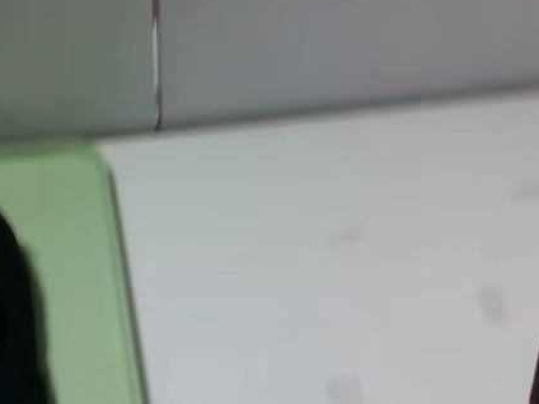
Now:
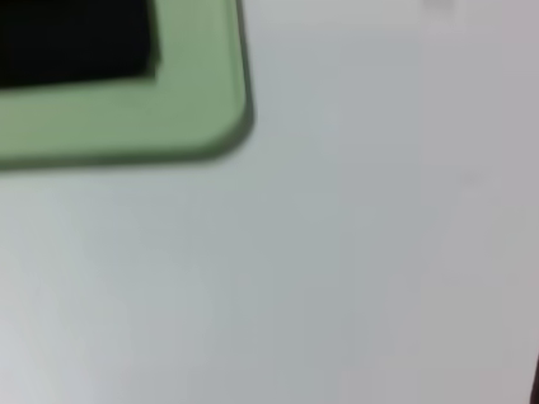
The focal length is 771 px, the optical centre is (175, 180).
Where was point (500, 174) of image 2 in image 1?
out of view
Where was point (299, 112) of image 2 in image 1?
out of view
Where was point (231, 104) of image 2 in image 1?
out of view
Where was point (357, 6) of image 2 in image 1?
[275, 397]
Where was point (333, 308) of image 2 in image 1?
out of view
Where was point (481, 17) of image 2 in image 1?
[399, 399]
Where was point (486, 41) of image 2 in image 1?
out of view
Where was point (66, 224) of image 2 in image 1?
out of view
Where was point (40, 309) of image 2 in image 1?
out of view
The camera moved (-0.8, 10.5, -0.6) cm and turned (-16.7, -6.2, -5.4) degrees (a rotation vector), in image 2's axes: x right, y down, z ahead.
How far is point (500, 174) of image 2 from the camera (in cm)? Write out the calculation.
Match in image 1: out of view, so can't triangulate
Depth by eye ≈ 41.0 cm
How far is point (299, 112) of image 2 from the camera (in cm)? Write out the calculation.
Match in image 1: out of view, so can't triangulate
Depth by eye ≈ 43.4 cm
